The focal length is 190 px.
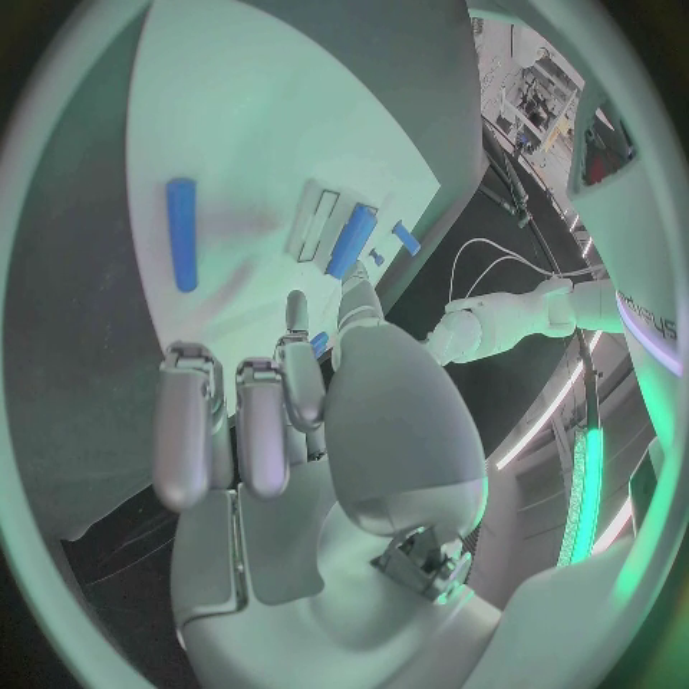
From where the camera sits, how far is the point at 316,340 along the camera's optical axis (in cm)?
35.2

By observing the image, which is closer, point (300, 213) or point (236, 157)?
point (236, 157)

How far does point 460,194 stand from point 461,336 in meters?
0.321

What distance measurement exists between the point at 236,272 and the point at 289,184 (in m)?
0.063

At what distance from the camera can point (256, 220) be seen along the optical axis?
0.112 m

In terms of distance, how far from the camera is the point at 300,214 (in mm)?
134

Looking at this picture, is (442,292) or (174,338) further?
(442,292)

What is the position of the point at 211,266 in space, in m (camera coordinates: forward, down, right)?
(0.109, -0.042, -0.084)

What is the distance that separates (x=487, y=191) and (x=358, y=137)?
72.7 centimetres

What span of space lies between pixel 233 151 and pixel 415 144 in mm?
188

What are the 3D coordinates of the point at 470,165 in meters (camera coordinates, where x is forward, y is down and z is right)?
(0.303, -0.322, 0.299)

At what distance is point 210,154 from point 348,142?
9.6 centimetres

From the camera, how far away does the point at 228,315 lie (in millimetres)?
153

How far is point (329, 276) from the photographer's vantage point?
0.236 metres

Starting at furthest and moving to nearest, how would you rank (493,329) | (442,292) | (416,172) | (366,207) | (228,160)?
(442,292), (493,329), (416,172), (366,207), (228,160)

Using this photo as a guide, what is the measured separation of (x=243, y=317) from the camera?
0.562 ft

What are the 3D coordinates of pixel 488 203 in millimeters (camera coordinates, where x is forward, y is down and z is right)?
(506, -413, 552)

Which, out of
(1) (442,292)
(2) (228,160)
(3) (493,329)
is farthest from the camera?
(1) (442,292)

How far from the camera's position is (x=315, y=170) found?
4.50 inches

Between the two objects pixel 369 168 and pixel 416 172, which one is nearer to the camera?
pixel 369 168

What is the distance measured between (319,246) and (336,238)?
17mm

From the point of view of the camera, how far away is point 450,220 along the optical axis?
50.2 cm

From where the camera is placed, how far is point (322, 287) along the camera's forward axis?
24.5cm
